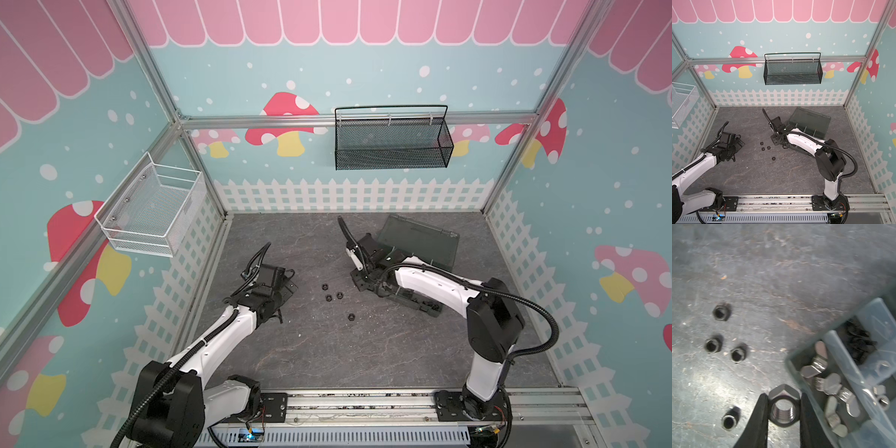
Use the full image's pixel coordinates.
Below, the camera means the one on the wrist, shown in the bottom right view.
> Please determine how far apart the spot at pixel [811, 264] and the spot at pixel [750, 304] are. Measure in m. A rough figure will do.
About 0.11 m, straight-line.
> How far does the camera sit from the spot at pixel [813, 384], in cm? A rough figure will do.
18 cm from the camera.
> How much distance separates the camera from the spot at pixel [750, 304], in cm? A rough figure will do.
20 cm.
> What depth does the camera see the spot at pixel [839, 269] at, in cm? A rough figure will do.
20 cm.
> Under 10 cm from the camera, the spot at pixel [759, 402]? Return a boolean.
true
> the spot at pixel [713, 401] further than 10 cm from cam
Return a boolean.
true
